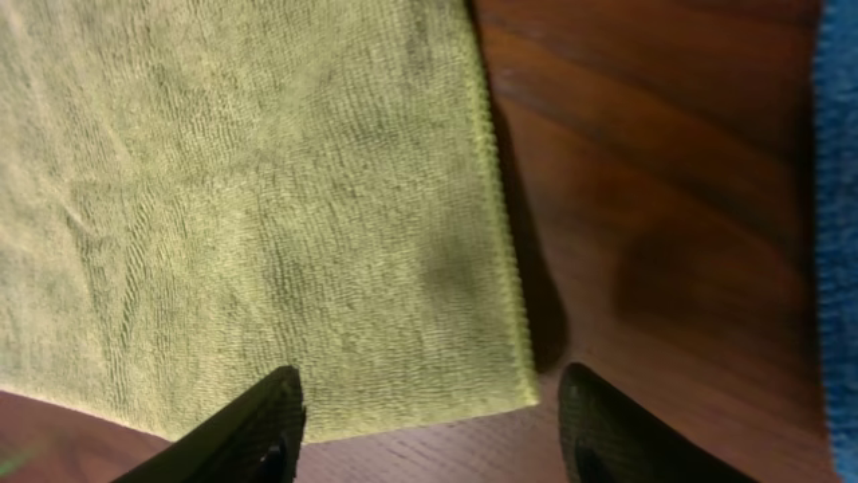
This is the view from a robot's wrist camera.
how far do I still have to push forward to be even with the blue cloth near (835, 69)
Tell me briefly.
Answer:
Around 1.6 cm forward.
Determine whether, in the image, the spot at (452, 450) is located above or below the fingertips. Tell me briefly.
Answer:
The spot at (452, 450) appears below the fingertips in the image.
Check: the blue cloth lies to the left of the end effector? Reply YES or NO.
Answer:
NO
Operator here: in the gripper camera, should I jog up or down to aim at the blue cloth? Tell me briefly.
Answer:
Up, in the image.
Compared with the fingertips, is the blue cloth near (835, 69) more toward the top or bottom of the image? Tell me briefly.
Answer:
The blue cloth near (835, 69) is nearer the top of the image than the fingertips.
